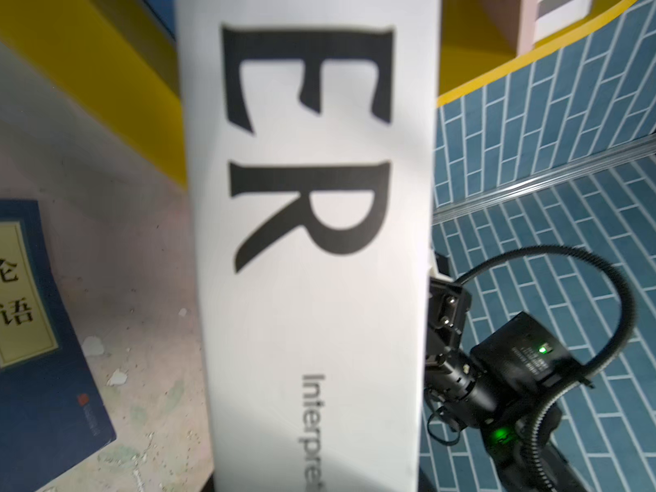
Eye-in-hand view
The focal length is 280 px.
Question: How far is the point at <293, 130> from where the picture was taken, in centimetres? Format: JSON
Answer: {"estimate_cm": 5.1}

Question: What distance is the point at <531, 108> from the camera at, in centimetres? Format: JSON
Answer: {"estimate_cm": 65.6}

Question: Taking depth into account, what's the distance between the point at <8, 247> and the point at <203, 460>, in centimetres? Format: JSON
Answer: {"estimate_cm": 26.2}

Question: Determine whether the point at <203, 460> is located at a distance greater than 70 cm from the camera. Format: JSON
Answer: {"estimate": false}

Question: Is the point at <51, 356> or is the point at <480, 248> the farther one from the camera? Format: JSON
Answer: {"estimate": "point at <480, 248>"}

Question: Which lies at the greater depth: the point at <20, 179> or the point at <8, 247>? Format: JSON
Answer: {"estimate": "point at <20, 179>"}

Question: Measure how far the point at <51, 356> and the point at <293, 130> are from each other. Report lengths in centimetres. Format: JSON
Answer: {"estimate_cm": 26.1}

